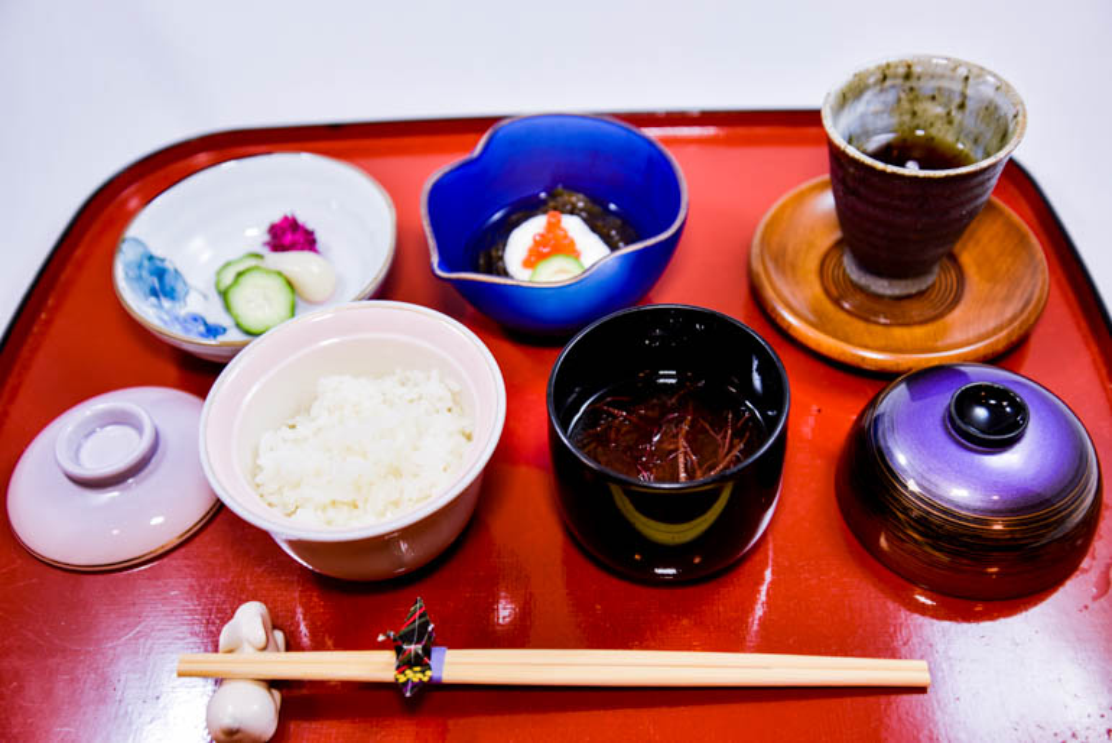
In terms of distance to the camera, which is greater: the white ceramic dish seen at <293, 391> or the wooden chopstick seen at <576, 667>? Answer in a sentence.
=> As for the white ceramic dish seen at <293, 391> and the wooden chopstick seen at <576, 667>, the farther away is the white ceramic dish.
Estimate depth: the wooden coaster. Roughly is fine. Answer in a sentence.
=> Looking through the camera, the wooden coaster is about 0.44 m away.
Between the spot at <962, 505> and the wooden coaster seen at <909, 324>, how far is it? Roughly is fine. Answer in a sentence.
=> A string stretched from the wooden coaster seen at <909, 324> to the spot at <962, 505> would measure 0.11 m.
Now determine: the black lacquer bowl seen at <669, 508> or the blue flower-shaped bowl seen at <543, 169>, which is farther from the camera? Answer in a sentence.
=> Depth comparison of the black lacquer bowl seen at <669, 508> and the blue flower-shaped bowl seen at <543, 169>: the farther is the blue flower-shaped bowl.
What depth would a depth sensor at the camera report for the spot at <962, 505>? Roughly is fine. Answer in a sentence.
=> From where the picture was taken, the spot at <962, 505> is about 0.34 m away.
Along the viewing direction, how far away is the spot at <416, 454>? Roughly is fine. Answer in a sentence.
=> Looking through the camera, the spot at <416, 454> is about 0.38 m away.
